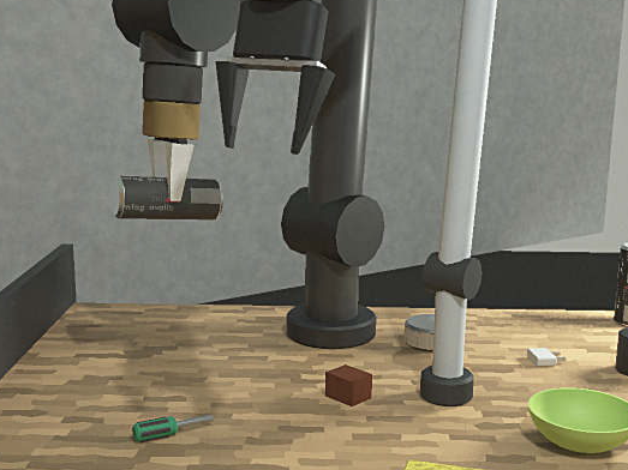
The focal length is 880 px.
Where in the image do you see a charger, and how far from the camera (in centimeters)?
(544, 356), 126.5 centimeters

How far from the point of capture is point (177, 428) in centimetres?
103.1

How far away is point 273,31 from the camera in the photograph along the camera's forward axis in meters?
0.770

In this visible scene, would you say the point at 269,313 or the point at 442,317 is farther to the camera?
the point at 269,313

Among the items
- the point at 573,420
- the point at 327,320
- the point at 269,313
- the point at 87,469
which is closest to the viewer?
the point at 87,469

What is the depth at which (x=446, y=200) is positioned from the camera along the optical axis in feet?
3.603

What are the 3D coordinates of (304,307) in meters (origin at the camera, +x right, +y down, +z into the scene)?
(-0.015, 0.117, 1.416)

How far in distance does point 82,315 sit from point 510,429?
2.480ft

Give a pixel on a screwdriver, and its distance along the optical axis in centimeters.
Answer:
(163, 427), 102.2 centimeters

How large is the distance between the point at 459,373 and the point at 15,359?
2.045 ft

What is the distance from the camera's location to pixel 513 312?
4.977 ft

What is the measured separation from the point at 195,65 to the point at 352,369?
43.7 centimetres

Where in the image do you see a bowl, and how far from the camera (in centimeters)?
(584, 416), 106.7 centimeters

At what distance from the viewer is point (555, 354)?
129.4cm

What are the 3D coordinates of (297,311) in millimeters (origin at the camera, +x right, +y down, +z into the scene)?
(-26, 121, 1397)

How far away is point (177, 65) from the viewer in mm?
1073

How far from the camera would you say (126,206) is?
3.547ft

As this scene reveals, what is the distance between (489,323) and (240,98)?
79.6 centimetres

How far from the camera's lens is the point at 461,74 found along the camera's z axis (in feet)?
3.519

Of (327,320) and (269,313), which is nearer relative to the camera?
(327,320)
